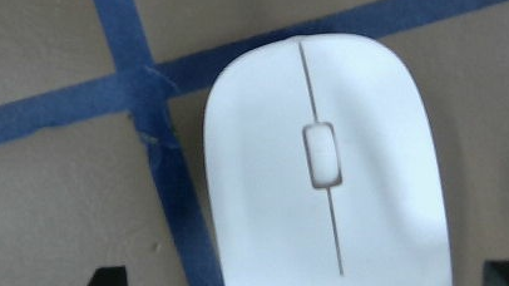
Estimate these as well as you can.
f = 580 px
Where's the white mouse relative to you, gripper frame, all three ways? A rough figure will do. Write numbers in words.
Five millimetres right, then thirty-two millimetres up, then eleven millimetres back.

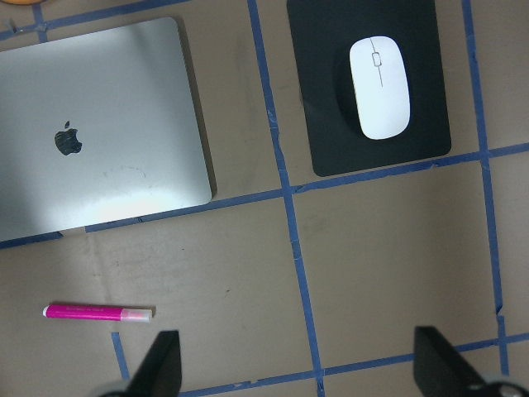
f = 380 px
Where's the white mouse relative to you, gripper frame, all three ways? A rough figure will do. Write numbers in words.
One hundred six millimetres right, then one hundred eighty millimetres up, then two hundred eighty millimetres forward.

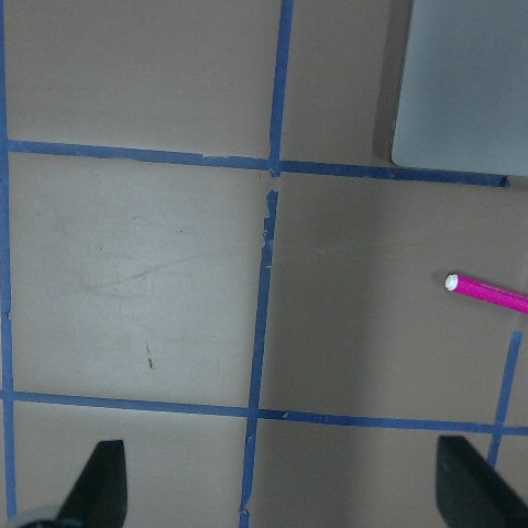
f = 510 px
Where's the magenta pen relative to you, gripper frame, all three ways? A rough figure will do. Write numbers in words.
One hundred eighty-five millimetres right, then six millimetres up, then three hundred millimetres forward.

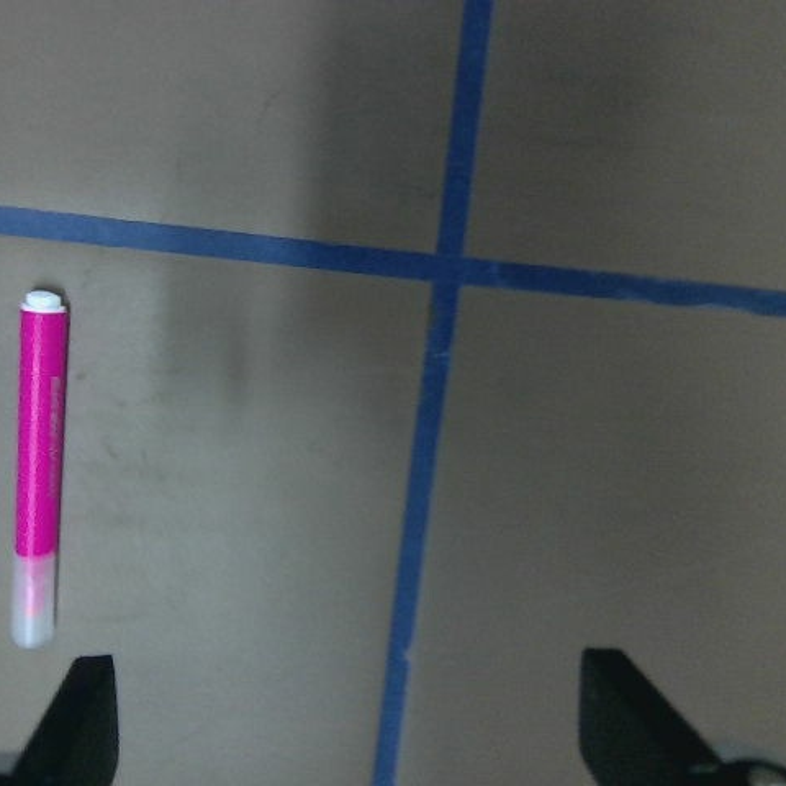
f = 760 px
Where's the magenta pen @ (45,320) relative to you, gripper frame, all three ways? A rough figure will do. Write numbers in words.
Ninety-six millimetres left, then seventy-two millimetres up, then one hundred ten millimetres forward.

